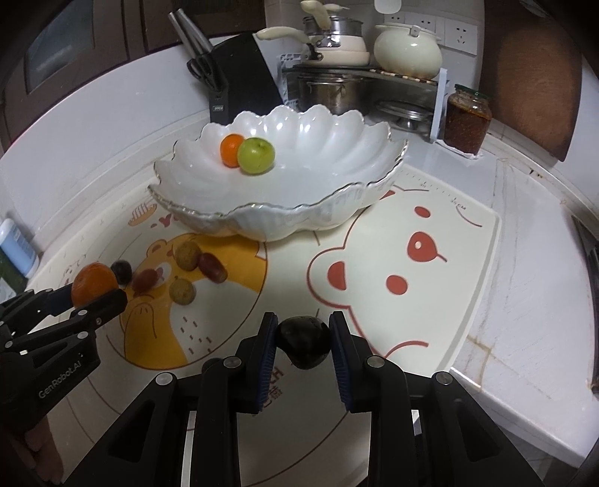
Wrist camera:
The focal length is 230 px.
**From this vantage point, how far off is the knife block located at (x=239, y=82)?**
Approximately 34.6 cm.

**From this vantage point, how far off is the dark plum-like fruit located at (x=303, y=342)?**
Approximately 10.4 cm.

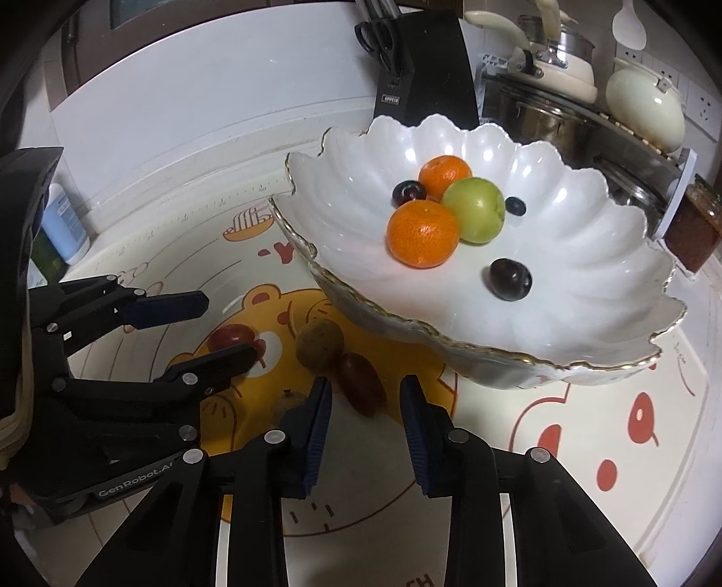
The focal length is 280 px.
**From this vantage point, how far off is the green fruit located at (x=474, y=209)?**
Approximately 16.6 cm.

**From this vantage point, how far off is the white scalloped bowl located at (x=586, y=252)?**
Approximately 18.0 cm.

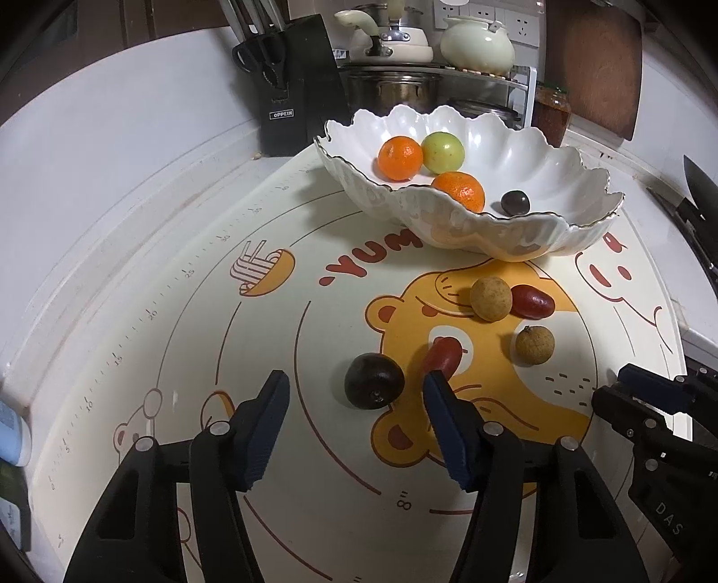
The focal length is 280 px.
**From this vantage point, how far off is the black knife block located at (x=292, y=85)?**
Approximately 28.4 cm.

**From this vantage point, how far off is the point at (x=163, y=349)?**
Approximately 15.9 cm.

